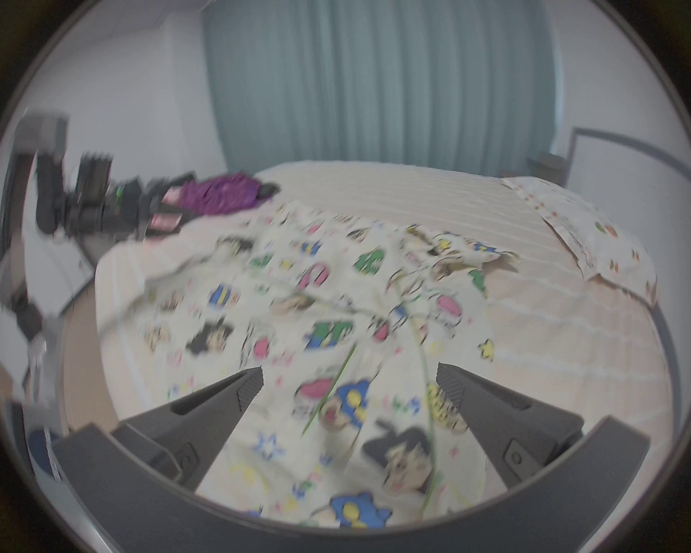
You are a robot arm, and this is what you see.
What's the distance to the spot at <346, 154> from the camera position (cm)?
138 cm
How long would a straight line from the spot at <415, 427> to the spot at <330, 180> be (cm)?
79 cm
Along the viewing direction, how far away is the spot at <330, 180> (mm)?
709 mm
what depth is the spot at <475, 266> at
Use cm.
22 cm
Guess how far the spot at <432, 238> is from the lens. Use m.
0.28 m
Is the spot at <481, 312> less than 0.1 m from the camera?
nope
